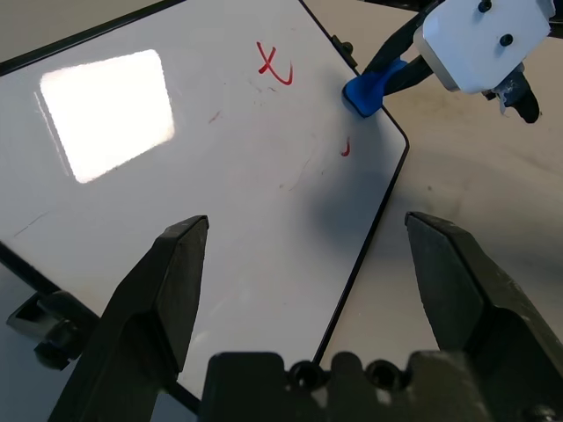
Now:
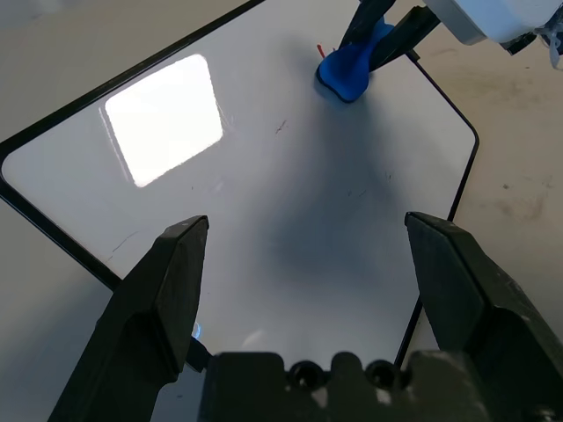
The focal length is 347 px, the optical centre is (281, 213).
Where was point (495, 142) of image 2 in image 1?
[424, 149]
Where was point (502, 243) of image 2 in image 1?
hidden
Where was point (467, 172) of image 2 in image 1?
[398, 174]
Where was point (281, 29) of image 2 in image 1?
[228, 26]
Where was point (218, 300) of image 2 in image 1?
hidden
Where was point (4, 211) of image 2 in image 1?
out of view
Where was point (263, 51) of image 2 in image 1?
[209, 46]
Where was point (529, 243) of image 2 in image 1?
hidden
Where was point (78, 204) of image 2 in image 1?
out of view
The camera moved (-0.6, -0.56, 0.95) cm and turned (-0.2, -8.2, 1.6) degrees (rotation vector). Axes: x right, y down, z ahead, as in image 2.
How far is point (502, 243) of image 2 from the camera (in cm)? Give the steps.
In image 1: hidden, so can't triangulate
Depth ≈ 23.6 cm
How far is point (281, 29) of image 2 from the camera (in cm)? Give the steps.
In image 1: (228, 26)
Lens distortion: small
Without the rotation = (228, 26) rotated by (0.2, 8.2, -1.6) degrees = (273, 28)
Disparity in x = 273 − 281 = -8 px, too small to triangulate
Depth ≈ 23.8 cm
